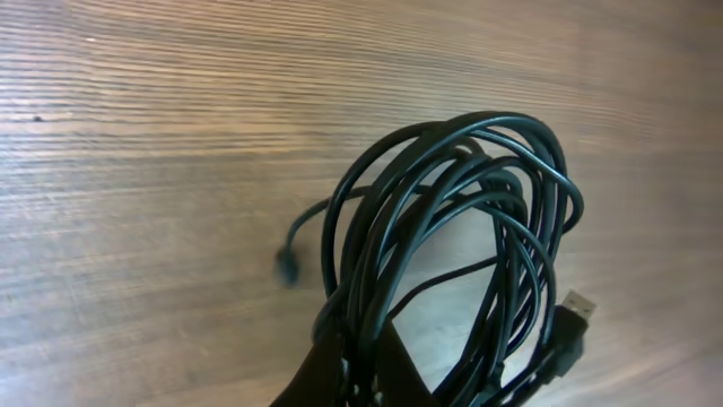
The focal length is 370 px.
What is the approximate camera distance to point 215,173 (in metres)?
0.183

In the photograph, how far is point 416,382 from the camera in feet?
0.202

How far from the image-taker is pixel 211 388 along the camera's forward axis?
0.642 ft

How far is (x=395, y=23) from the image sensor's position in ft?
0.712

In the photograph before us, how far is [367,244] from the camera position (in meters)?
0.095

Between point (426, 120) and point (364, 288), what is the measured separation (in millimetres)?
168

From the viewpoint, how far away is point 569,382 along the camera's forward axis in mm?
340

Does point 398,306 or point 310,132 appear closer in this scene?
point 310,132

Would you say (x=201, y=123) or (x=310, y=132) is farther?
(x=310, y=132)

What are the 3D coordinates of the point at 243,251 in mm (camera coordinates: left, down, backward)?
(63, 25, -194)

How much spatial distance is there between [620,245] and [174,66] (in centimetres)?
39.5

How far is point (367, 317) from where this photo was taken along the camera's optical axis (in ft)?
0.282

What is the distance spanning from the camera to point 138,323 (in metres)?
0.176

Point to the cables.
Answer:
[367, 266]

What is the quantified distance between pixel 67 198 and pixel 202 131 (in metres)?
0.064

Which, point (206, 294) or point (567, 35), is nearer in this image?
point (206, 294)

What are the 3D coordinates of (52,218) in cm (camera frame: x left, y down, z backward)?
(13.4, 0.6, -15.7)

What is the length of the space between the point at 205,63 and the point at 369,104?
90mm
